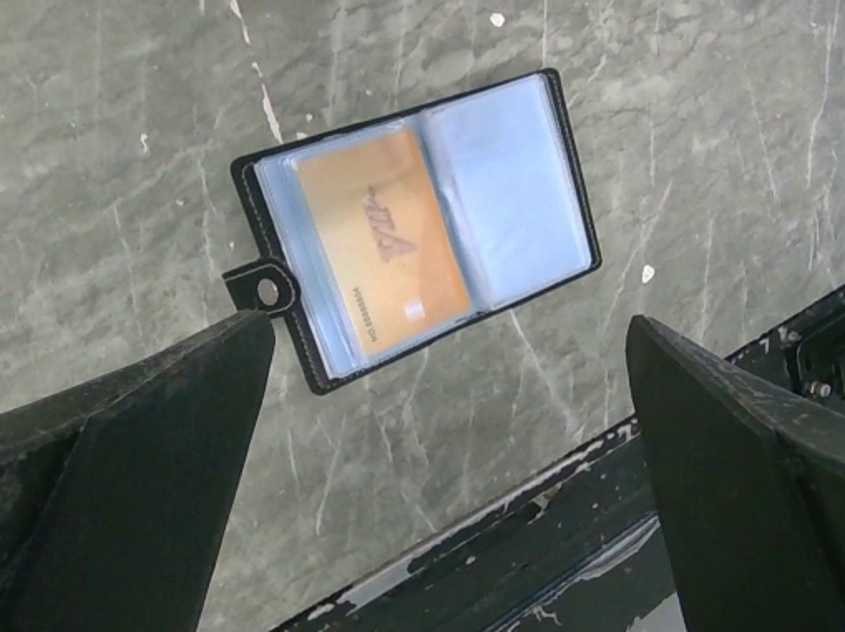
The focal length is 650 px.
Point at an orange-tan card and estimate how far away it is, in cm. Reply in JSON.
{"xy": [369, 191], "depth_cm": 27.4}
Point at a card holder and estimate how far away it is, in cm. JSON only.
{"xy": [417, 221], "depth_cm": 28.5}
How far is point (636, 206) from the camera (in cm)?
35.7
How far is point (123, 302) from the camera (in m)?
0.241
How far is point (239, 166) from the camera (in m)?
0.255
